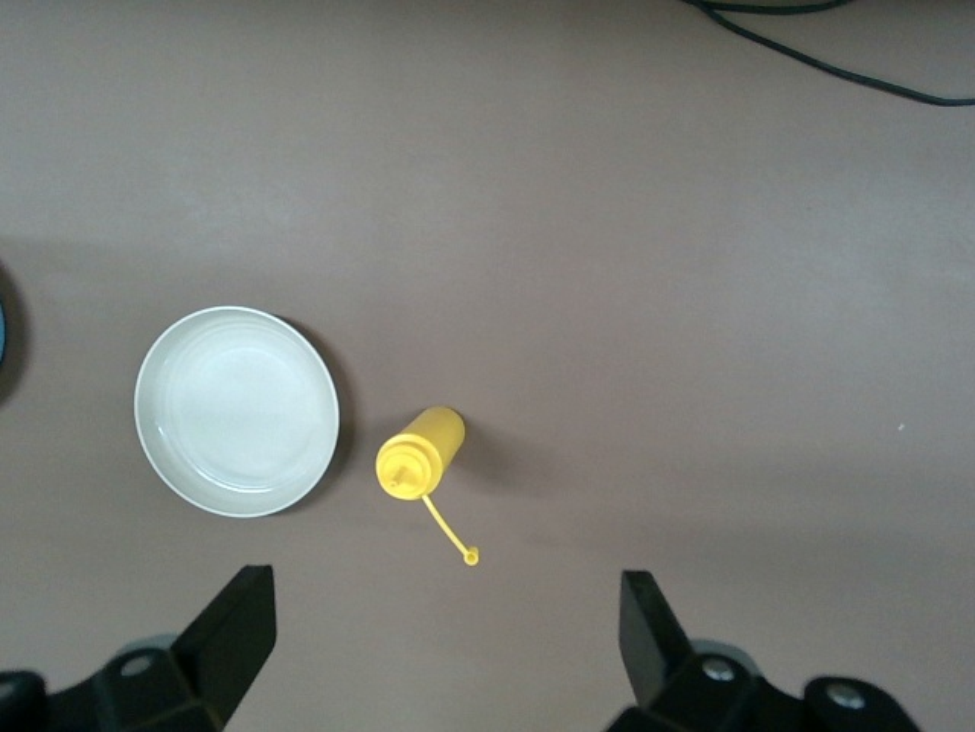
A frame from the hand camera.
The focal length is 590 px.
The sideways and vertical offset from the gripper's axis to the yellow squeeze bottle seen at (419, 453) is 1 in left and 1 in down.
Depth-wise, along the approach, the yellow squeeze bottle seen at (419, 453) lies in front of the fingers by 9 in.
